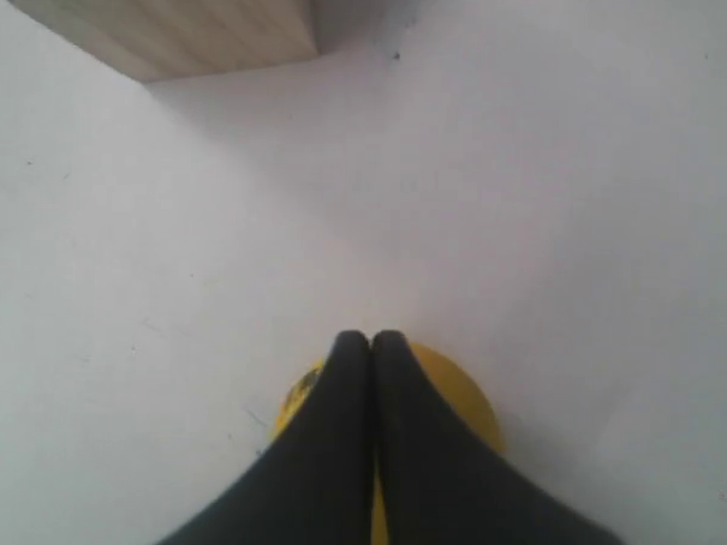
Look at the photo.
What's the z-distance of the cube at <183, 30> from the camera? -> 16.4cm
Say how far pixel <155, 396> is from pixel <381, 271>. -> 8.3cm
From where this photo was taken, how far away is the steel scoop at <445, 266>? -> There isn't a steel scoop in this view.
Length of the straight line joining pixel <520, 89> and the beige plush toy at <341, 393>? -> No beige plush toy in view, so I can't say.
